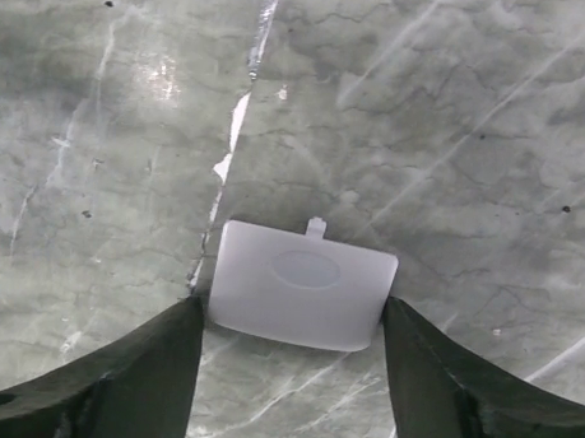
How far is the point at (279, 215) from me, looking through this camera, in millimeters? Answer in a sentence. The point at (279, 215) sits 136 millimeters from the camera.
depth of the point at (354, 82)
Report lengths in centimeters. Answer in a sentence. From the viewpoint of this photo, the point at (354, 82) is 12.0 centimeters away.
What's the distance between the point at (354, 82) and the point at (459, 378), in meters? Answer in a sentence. Going straight from the point at (354, 82) to the point at (459, 378) covers 0.071 meters.
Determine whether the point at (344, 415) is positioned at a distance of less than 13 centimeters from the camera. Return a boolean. false
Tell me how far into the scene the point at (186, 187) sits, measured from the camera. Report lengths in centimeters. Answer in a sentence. The camera sees the point at (186, 187) at a depth of 13.4 centimeters.
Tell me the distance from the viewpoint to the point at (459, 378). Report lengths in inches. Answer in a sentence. The z-distance from the camera to the point at (459, 378) is 3.2 inches.
